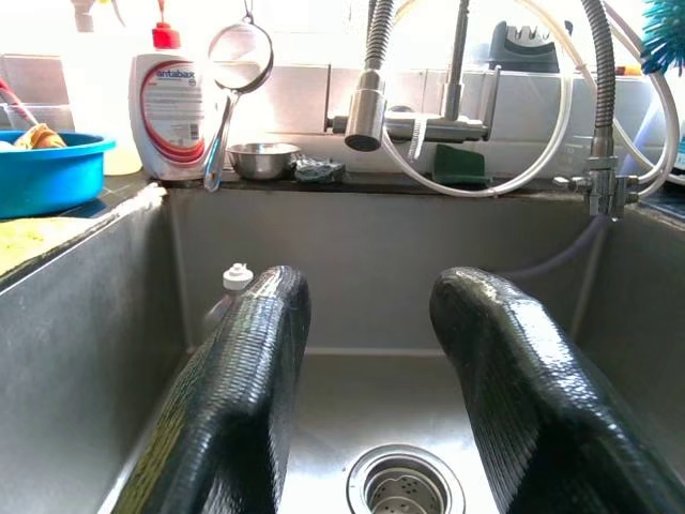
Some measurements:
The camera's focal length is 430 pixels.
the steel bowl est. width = 74 millimetres
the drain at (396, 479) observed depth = 413 millimetres
